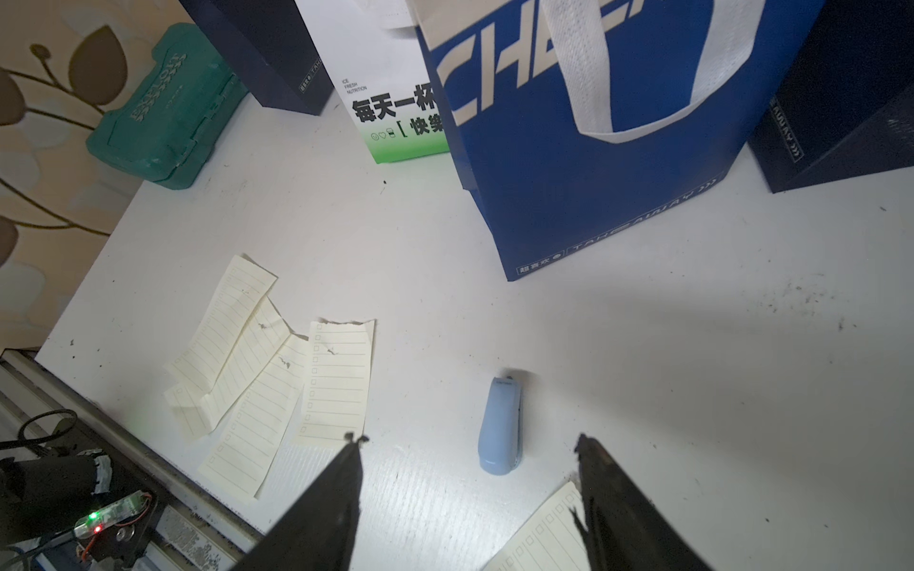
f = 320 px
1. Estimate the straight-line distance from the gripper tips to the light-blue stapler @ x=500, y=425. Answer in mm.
142
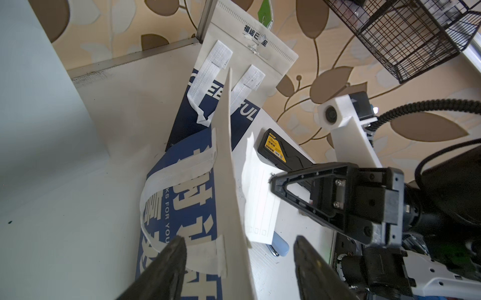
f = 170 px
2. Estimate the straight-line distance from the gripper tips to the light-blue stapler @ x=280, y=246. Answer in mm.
310
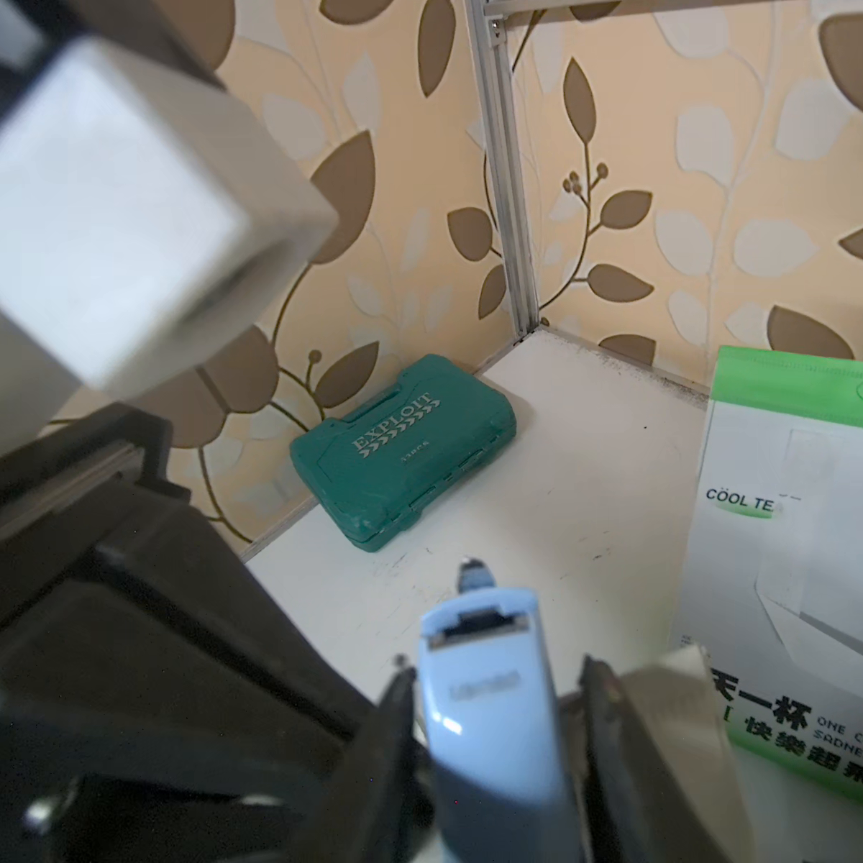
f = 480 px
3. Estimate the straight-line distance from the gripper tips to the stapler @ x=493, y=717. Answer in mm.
11
